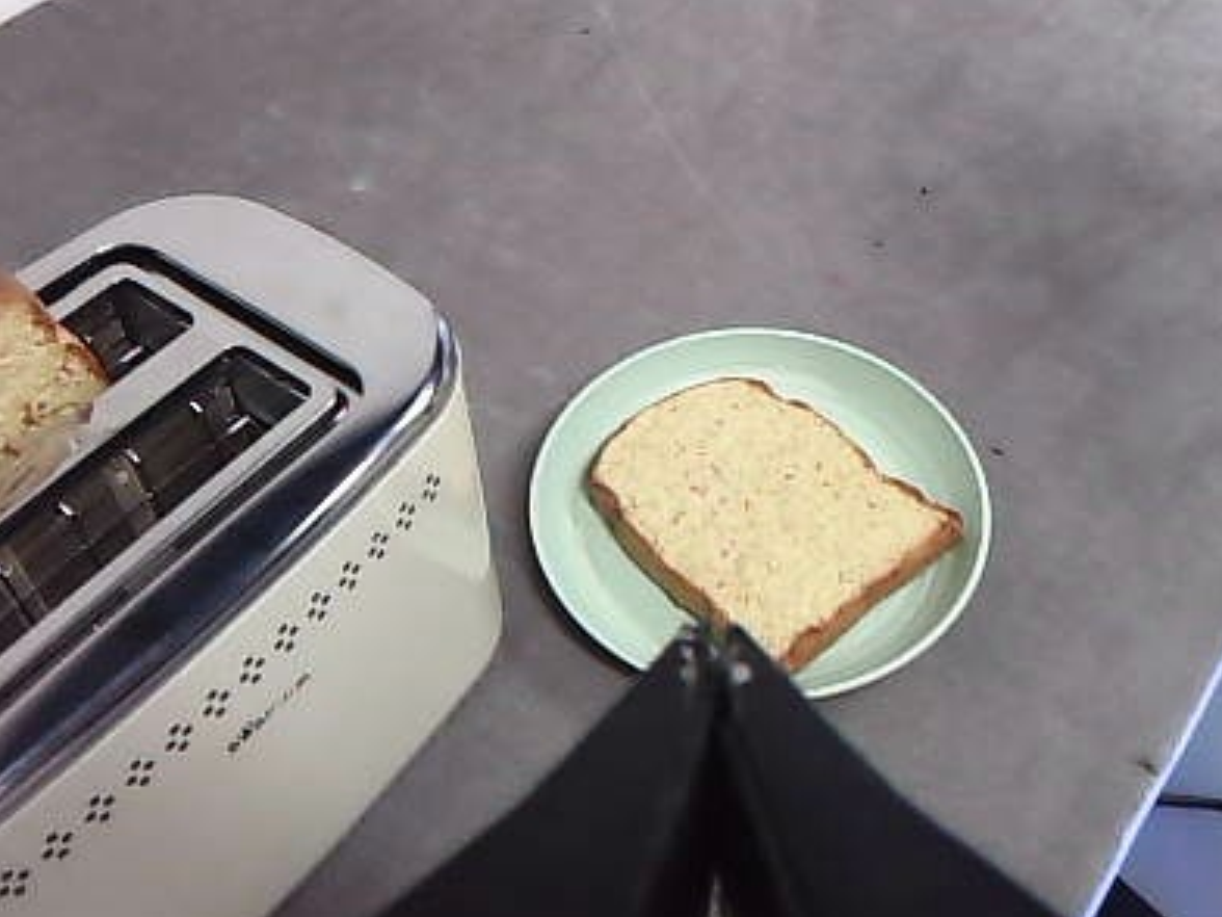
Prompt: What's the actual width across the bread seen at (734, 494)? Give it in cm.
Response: Around 14.6cm.

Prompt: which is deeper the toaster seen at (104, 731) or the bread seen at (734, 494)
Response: The bread.

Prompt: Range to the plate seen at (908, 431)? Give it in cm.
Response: Around 67.6cm.

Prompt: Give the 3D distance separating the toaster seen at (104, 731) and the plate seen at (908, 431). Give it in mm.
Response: Around 400mm.

